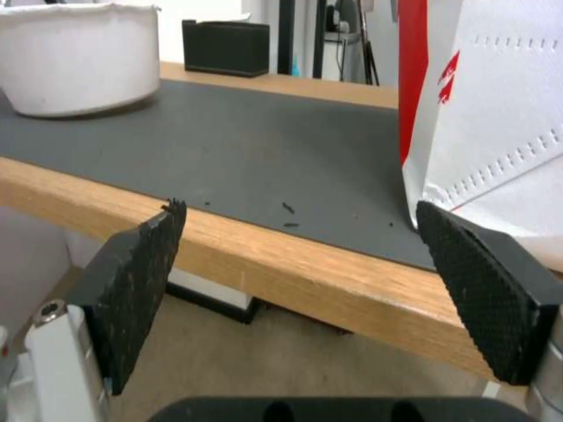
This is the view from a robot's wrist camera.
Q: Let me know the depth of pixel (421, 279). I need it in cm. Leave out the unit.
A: 19.7
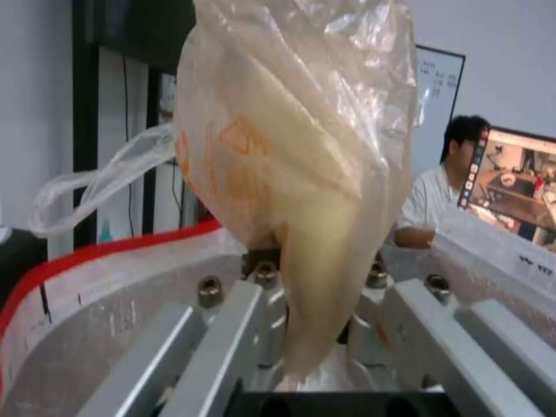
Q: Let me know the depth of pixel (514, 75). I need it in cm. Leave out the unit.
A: 265.0
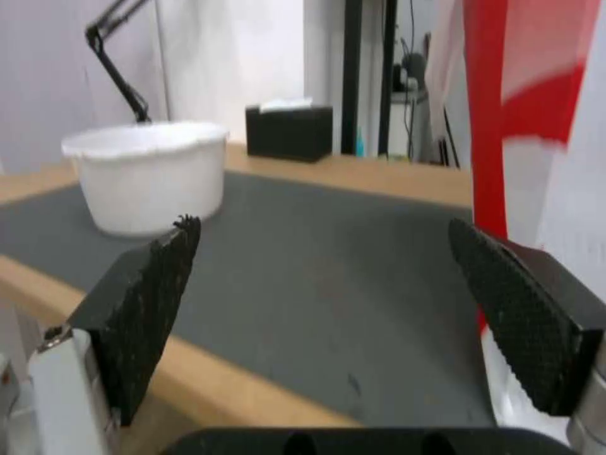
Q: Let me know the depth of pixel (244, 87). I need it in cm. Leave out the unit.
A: 94.9
